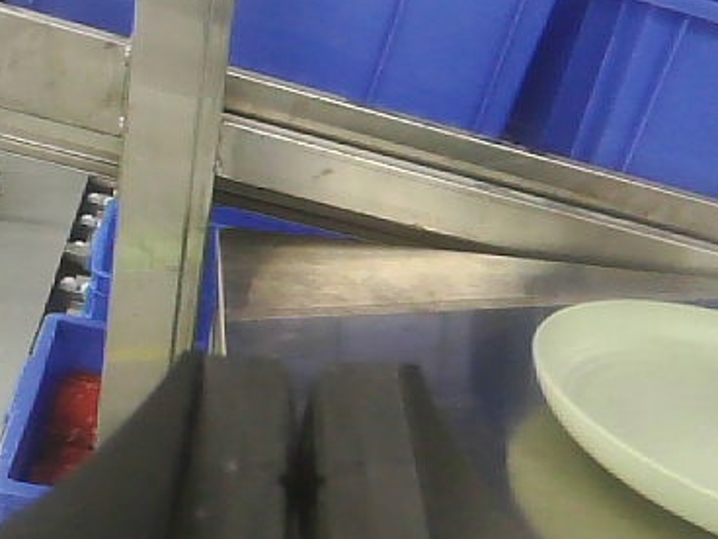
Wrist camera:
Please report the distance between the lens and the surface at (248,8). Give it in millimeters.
758 mm

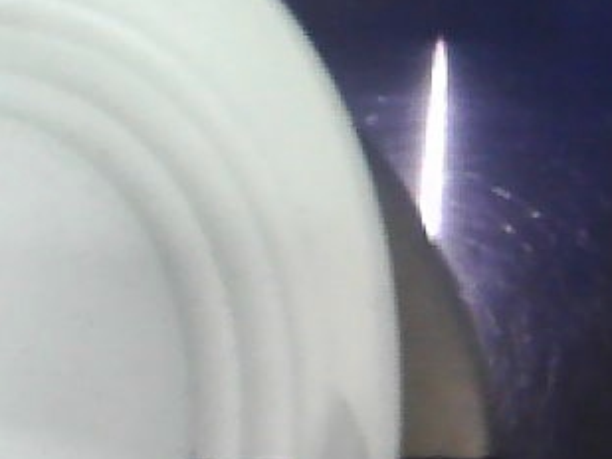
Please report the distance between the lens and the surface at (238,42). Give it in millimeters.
151 mm

